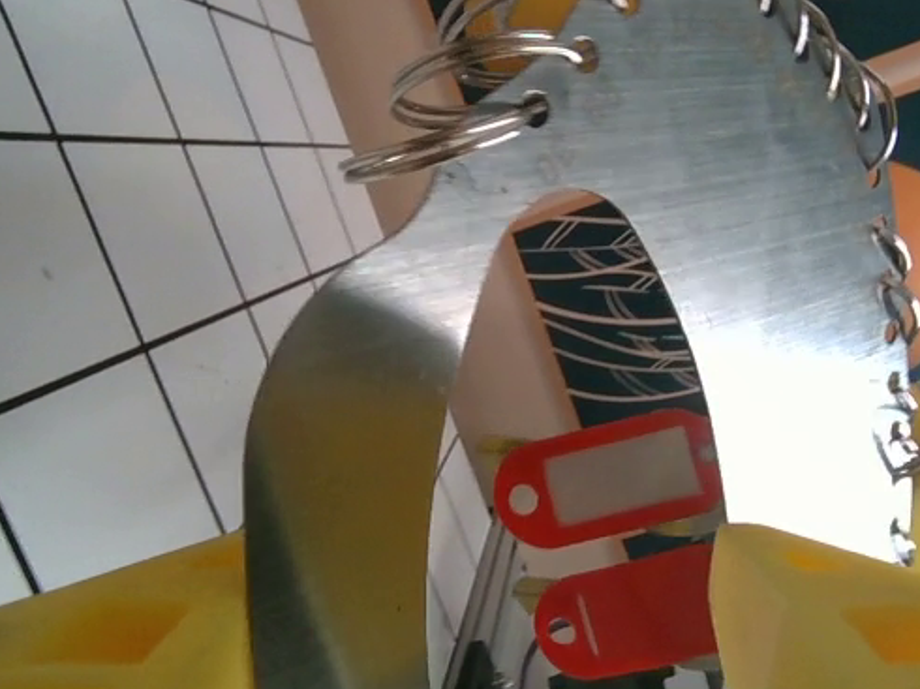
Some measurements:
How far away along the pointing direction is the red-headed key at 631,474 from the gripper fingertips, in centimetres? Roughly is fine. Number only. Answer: 3
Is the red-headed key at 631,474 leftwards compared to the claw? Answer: nope
